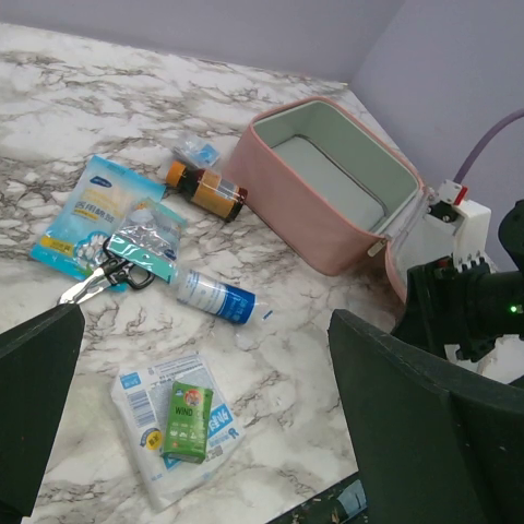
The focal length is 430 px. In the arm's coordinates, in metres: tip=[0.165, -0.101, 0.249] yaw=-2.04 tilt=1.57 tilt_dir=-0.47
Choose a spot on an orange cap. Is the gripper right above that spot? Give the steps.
Orange cap: at (178, 168)
Going straight down, the gripper lands at: (89, 482)
Gap right in the picture ≈ 0.034 m
Gap up in the picture ≈ 0.344 m
Picture right, in the arm's axes = (cos(yaw), sin(yaw)) = (cos(-2.04), sin(-2.04)) = (-0.452, -0.892)
Picture up, in the arm's axes = (-sin(yaw), cos(yaw)) = (0.892, -0.452)
Move = gap right * picture right + gap up * picture up = 0.034 * (-0.452, -0.892) + 0.344 * (0.892, -0.452) = (0.291, -0.186) m
New position = tip + move = (0.165, -0.101) + (0.291, -0.186) = (0.456, -0.287) m
Distance to move = sqrt(0.291^2 + (-0.186)^2) = 0.345 m
Lined up (within 0.02 m)? 0.345 >= 0.02, so no
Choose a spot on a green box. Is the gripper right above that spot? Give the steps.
Green box: at (190, 401)
Going straight down, the gripper lands at: (89, 482)
Gap right in the picture ≈ 0.067 m
Gap up in the picture ≈ 0.061 m
Picture right, in the arm's axes = (cos(yaw), sin(yaw)) = (cos(-2.04), sin(-2.04)) = (-0.452, -0.892)
Picture up, in the arm's axes = (-sin(yaw), cos(yaw)) = (0.892, -0.452)
Move = gap right * picture right + gap up * picture up = 0.067 * (-0.452, -0.892) + 0.061 * (0.892, -0.452) = (0.024, -0.087) m
New position = tip + move = (0.165, -0.101) + (0.024, -0.087) = (0.189, -0.188) m
Distance to move = sqrt(0.024^2 + (-0.087)^2) = 0.090 m
Lined up (within 0.02 m)? 0.090 >= 0.02, so no
